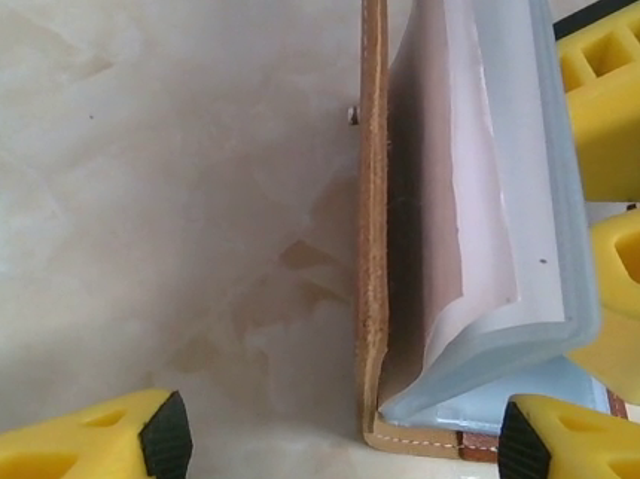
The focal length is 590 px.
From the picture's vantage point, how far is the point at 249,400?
0.128 meters

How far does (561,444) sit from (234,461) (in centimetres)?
7.0

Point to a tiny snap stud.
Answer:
(353, 115)

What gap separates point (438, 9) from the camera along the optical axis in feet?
0.349

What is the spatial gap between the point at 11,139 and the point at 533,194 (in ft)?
0.362

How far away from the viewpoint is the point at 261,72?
0.168 m

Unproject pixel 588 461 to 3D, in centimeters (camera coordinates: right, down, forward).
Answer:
(3.1, 2.6, 6.8)

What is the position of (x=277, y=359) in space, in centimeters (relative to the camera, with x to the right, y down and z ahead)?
(-0.9, 2.7, 13.4)

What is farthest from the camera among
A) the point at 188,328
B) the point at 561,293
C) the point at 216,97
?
the point at 216,97

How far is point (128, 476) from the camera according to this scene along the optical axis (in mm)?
73

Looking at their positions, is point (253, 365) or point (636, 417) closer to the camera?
point (253, 365)

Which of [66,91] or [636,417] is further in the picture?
[636,417]

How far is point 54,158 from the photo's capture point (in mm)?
132

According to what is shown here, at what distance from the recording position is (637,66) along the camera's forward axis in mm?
118

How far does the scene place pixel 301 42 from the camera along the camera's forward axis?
0.181 meters

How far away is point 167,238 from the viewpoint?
0.135 metres

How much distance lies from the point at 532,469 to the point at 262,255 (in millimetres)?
81

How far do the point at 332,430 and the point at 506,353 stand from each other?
0.221ft

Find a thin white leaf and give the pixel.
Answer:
(445, 145)
